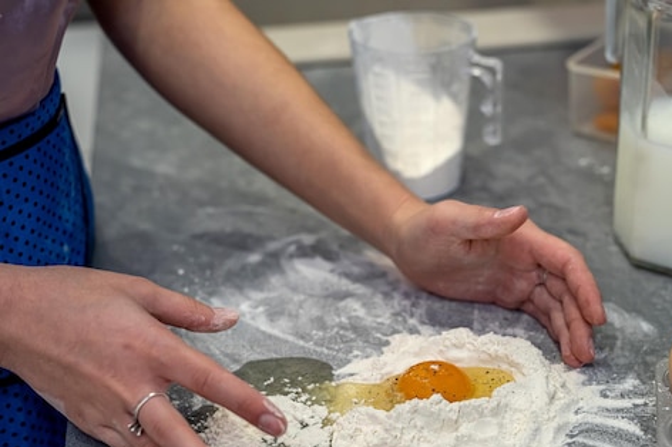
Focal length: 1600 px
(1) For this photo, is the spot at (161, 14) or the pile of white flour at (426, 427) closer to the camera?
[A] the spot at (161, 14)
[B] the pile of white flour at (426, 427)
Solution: B
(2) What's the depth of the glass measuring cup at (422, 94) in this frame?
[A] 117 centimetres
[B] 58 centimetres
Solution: A
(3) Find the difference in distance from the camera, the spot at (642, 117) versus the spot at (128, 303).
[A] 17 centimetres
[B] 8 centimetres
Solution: A
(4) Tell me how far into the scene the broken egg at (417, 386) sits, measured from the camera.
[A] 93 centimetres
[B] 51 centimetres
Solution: A
